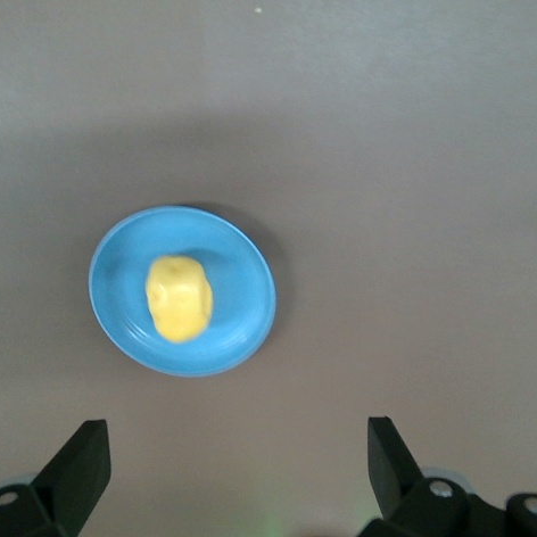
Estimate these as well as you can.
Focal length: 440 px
Tell me how far the end effector's fingertips are from the light-blue plate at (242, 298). Reply in plain English.
=> About 31.5 cm from the light-blue plate.
Which side would I find the yellow-orange potato on relative to my fingers, left or right? Reply in plain English.
=> For the yellow-orange potato, it's left.
What's the forward offset of the yellow-orange potato from the fingertips along the tool axis? Reply in plain English.
=> Around 26.9 cm forward.
